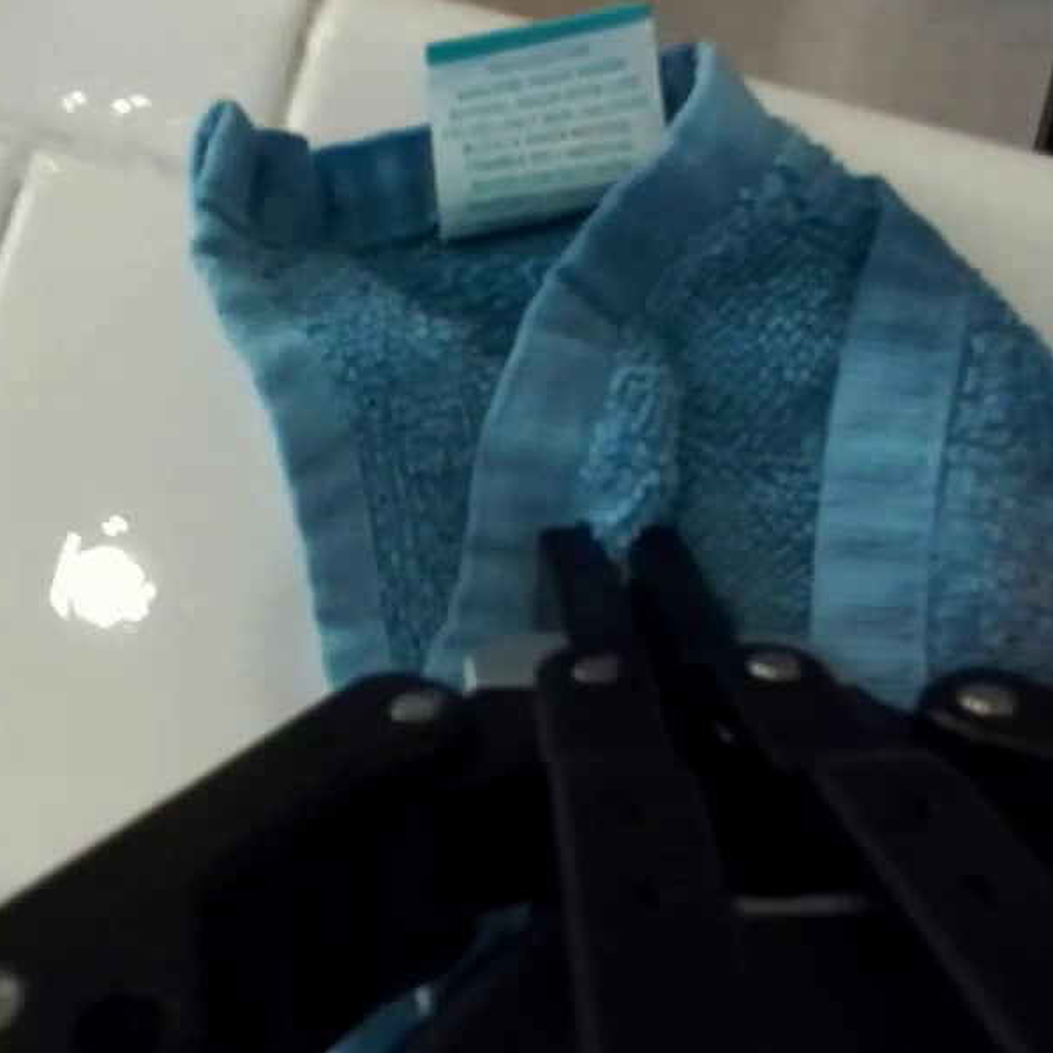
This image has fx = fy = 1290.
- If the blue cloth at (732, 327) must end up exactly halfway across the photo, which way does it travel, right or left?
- Left.
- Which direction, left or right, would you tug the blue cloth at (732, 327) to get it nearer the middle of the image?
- Left.
